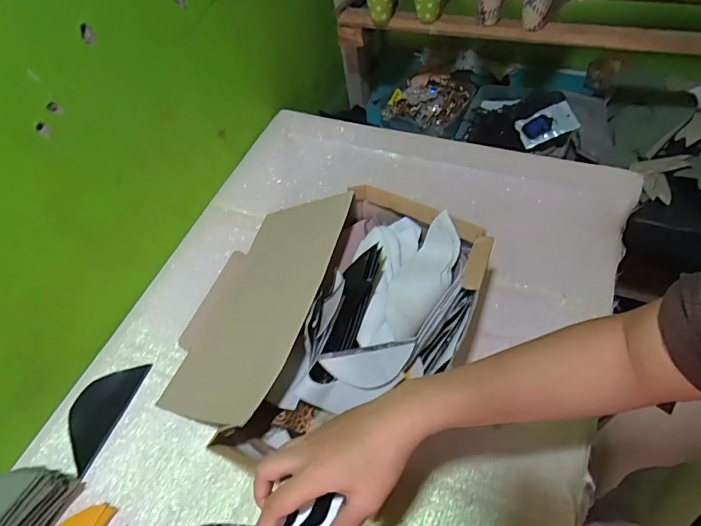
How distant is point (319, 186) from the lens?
29.70 inches

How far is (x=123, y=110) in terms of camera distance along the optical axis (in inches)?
23.94

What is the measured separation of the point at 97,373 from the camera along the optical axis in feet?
1.948

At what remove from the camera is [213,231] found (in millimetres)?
710

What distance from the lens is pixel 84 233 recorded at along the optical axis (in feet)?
1.790

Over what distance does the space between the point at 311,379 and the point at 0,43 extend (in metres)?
0.433

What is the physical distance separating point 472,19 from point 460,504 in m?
0.704

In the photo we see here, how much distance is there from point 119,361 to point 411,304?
397 mm

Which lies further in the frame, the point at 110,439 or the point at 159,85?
the point at 159,85

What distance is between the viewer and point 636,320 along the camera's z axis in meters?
0.335

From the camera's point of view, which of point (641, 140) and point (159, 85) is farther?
point (641, 140)

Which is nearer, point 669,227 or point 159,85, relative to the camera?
point 159,85

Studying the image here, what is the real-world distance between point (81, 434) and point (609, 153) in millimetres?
926

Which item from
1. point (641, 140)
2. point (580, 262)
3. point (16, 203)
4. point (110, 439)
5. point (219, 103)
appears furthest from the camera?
point (641, 140)

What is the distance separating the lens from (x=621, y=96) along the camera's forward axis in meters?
0.867

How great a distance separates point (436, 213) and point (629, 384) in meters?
0.283

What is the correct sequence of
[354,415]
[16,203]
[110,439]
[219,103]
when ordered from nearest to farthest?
[354,415] < [16,203] < [110,439] < [219,103]

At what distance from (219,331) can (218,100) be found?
1.161 feet

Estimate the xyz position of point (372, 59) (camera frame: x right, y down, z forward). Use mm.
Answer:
(49, -459, 1041)

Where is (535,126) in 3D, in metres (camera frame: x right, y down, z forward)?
(0.338, -0.249, 0.840)

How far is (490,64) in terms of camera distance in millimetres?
1047

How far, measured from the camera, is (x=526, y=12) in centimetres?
70.5

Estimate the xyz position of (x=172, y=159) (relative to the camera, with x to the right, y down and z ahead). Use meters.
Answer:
(-0.267, -0.155, 0.693)
